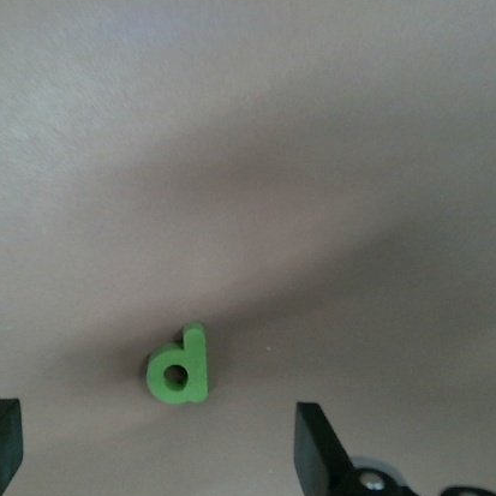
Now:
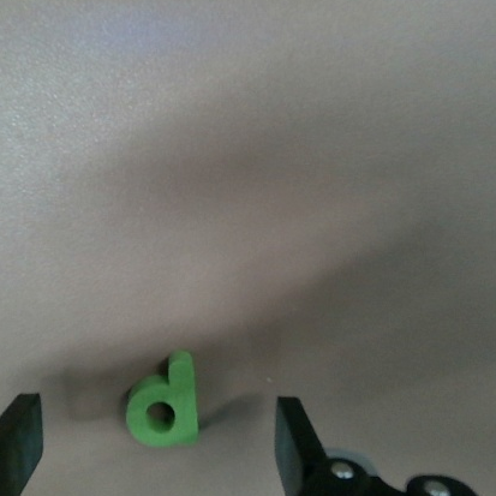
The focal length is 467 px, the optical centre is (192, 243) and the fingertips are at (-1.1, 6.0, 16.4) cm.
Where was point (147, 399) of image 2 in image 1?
[164, 362]
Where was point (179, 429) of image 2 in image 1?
[191, 388]
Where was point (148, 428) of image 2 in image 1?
[165, 386]
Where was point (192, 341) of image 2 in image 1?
[204, 314]
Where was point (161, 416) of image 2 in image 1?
[176, 377]
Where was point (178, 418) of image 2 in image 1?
[190, 379]
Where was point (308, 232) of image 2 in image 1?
[305, 223]
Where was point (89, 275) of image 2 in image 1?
[118, 256]
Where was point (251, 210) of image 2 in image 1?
[257, 204]
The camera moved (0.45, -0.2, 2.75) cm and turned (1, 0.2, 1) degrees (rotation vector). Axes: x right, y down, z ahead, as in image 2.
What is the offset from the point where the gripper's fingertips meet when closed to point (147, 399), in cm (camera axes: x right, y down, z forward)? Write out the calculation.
Match in image 1: (164, 362)
Lens distortion: small
With the camera's turn undone = (164, 362) rotated by (-1, -0.2, -1) degrees = (164, 371)
Shift in y = 371 − 399 = -28 px
Pixels from centre = 371 − 243 = 128 px
Depth = (focal length × move down − pixels from centre × move ahead) / shift = (467 × (-0.2) − 128 × 2.75) / (-28) = (-93.4 − 352) / (-28) = -445.4 / (-28) = 15.9 cm
Right of the camera = (x − centre x) × depth / focal length = (147 − 192) × 15.9 / 467 = -1.5 cm
Down from the camera = (y − centre y) × depth / focal length = (399 − 243) × 15.9 / 467 = 5.3 cm
Offset = (right, down, depth) − fingertips = (-1.5, 5.3, 15.9) − (-1.1, 6.0, 16.4) = (-0.4, -0.7, -0.5) cm
Would closing now pinch that exact spot? yes
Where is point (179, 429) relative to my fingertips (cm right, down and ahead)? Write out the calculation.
Match in image 1: (191, 388)
Lens distortion: small
With the camera's turn undone = (191, 388) rotated by (-1, -0.2, -1) degrees = (192, 397)
Shift in y = 397 − 429 = -32 px
Pixels from centre = 397 − 243 = 154 px
Depth = (focal length × move down − pixels from centre × move ahead) / shift = (467 × (-0.2) − 154 × 2.75) / (-32) = (-93.4 − 423.5) / (-32) = -516.9 / (-32) = 16.2 cm
Right of the camera = (x − centre x) × depth / focal length = (179 − 192) × 16.2 / 467 = -0.5 cm
Down from the camera = (y − centre y) × depth / focal length = (429 − 243) × 16.2 / 467 = 6.5 cm
Offset = (right, down, depth) − fingertips = (-0.5, 6.5, 16.2) − (-1.1, 6.0, 16.4) = (0.6, 0.5, -0.2) cm
Would closing now pinch that exact spot? yes
